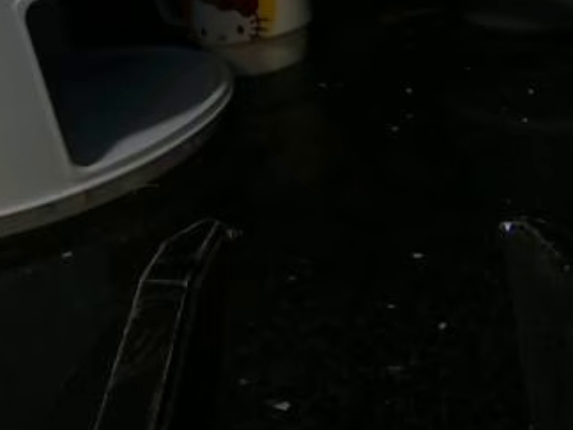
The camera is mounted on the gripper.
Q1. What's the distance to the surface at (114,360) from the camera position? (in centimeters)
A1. around 7.6 cm

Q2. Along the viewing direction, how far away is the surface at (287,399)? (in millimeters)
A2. around 200 mm

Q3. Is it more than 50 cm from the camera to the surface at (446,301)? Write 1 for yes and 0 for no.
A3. 0

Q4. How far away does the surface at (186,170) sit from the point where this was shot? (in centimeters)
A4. around 34.2 cm

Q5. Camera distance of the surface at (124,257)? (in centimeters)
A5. around 28.3 cm

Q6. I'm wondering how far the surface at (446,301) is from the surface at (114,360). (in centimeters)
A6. around 16.3 cm

